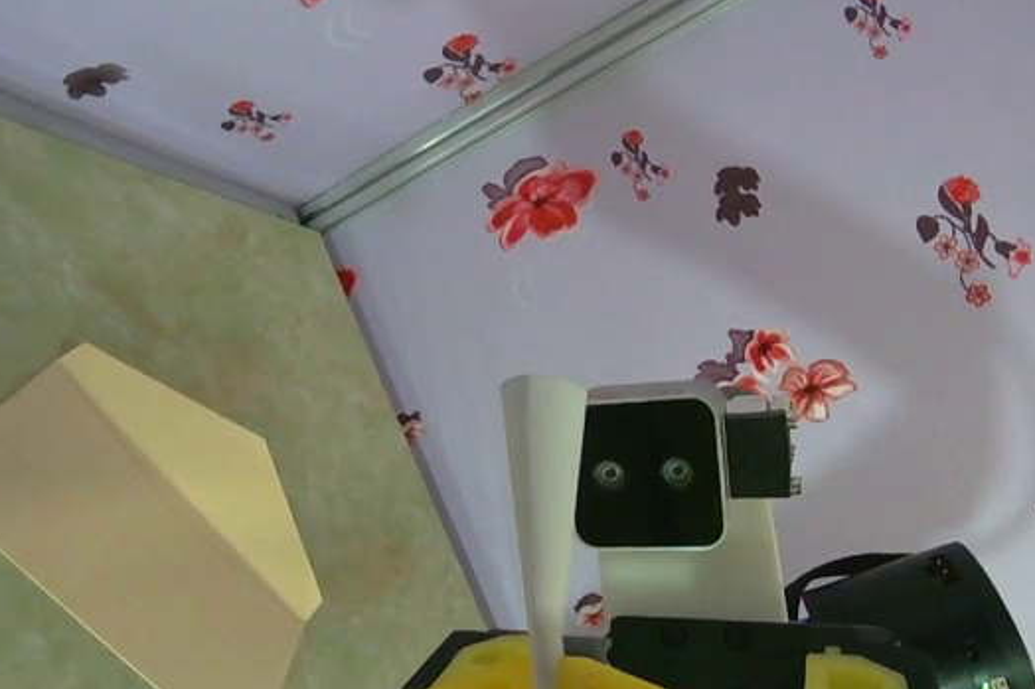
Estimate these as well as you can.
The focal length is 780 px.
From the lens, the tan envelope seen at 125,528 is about 41 cm away.
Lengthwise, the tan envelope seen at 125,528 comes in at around 22 cm.
